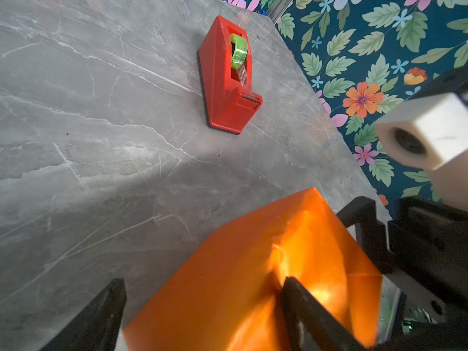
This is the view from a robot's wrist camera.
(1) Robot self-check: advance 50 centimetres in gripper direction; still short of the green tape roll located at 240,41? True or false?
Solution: False
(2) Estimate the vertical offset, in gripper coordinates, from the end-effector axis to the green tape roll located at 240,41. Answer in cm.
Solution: Up 12.5 centimetres
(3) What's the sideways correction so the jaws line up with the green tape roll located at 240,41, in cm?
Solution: Right 5.6 centimetres
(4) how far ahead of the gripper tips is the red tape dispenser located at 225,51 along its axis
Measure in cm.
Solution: 26.2 centimetres
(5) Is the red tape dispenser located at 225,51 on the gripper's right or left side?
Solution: Right
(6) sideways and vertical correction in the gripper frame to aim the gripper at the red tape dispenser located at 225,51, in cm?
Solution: Right 3.3 centimetres and up 11.3 centimetres
